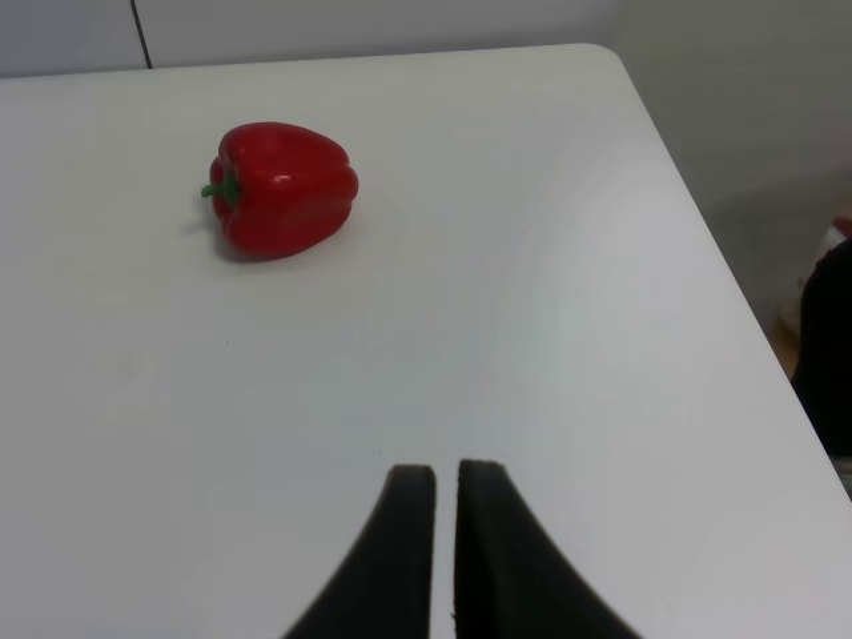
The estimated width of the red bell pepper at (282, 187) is 9.1 cm.
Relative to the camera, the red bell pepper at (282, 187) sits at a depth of 48.4 cm.
